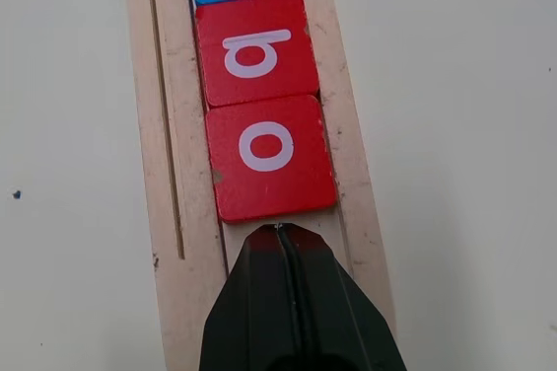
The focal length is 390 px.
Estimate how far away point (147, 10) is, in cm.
11.9
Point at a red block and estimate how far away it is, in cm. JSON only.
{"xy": [253, 40], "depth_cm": 11.1}
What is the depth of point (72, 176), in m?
0.12
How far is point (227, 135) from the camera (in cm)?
10.7
